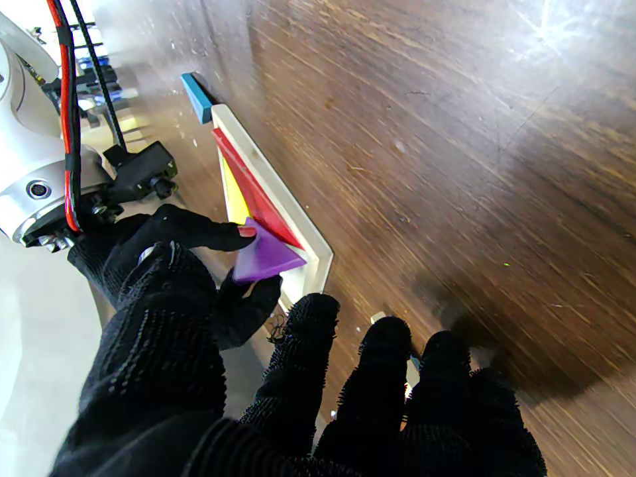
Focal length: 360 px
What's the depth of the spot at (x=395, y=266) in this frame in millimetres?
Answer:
184 mm
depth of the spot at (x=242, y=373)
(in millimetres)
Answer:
565 mm
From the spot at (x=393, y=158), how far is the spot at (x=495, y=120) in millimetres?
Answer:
52 mm
